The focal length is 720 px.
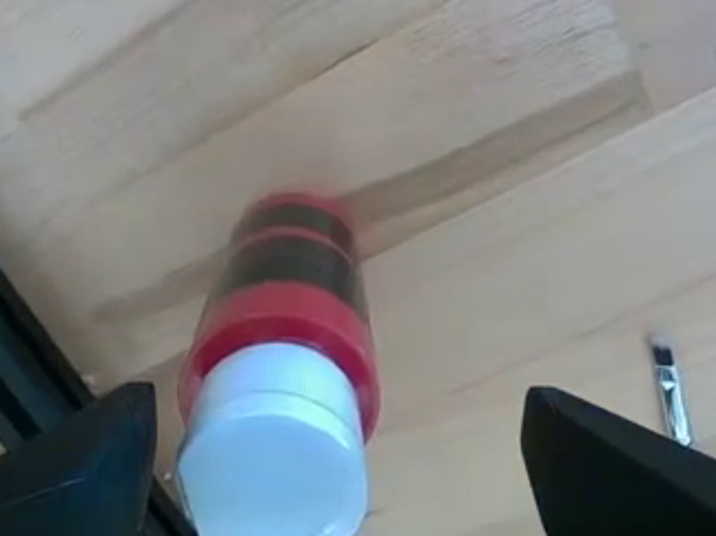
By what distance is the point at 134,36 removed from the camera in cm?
16.7

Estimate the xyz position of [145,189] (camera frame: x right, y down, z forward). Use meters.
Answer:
(-0.055, -0.020, 0.180)

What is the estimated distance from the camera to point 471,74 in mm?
176

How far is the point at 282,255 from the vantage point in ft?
0.460

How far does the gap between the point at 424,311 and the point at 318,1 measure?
83 mm

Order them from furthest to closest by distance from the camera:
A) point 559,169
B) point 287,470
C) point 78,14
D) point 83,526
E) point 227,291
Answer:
point 559,169
point 78,14
point 227,291
point 287,470
point 83,526

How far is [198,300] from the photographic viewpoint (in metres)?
0.192

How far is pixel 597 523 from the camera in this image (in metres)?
0.088

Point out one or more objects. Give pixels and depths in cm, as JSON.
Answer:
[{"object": "red bottle", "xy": [280, 399], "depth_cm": 9.9}]

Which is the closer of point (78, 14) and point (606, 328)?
point (78, 14)

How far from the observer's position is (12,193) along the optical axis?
0.584 ft

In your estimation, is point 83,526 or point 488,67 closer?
point 83,526

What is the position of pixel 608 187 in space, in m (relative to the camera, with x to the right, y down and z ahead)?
(0.061, -0.020, 0.188)

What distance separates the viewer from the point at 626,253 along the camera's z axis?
195 millimetres

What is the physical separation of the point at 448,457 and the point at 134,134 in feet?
0.417

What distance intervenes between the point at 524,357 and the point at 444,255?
0.125 ft

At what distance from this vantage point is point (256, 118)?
0.176m

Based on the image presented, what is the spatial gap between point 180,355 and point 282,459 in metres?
0.108
